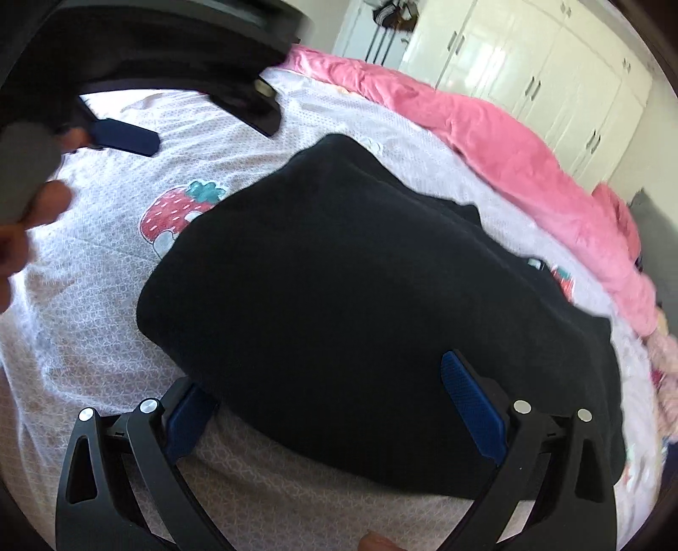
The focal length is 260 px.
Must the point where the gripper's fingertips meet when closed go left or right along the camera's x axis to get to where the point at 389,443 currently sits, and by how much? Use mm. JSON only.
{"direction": "right", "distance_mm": 20}

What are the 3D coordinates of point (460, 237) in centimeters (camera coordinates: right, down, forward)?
(9.0, -3.0, 17.1)

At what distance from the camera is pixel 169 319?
0.250 feet

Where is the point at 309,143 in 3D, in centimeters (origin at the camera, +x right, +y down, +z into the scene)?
(-2.7, -13.9, 24.0)

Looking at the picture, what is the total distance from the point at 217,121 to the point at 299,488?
1.032ft

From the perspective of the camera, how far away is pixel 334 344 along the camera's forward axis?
0.10 meters

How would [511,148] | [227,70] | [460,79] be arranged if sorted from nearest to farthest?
[227,70] < [511,148] < [460,79]

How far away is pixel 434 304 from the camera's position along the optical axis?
0.13 meters

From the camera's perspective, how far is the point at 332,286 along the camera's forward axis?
0.374 feet

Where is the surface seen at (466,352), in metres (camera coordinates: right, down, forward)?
(0.067, 0.038, 0.119)

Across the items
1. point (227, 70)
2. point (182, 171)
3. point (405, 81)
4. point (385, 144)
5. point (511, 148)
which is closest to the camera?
point (227, 70)

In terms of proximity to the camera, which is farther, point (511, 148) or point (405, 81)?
point (405, 81)

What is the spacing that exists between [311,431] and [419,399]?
49mm

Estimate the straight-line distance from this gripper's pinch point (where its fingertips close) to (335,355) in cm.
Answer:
3.2

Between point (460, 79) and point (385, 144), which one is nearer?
point (385, 144)

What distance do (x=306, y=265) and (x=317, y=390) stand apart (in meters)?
0.05

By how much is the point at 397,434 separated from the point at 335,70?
767 millimetres

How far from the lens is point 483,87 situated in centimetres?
159.6

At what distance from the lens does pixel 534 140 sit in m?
0.34

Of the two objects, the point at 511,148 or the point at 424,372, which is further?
the point at 511,148

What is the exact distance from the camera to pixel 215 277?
9.2 centimetres

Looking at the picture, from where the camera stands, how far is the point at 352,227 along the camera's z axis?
0.14 metres

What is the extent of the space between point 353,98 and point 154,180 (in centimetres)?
40.3

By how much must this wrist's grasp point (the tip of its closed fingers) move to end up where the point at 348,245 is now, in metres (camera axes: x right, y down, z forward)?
(0.005, -0.054, 0.004)

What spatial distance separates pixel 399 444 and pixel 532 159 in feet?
1.62

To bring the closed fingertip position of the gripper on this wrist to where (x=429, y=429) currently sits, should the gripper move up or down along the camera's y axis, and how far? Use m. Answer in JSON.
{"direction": "down", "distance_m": 0.029}

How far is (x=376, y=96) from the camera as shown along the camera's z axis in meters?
0.48
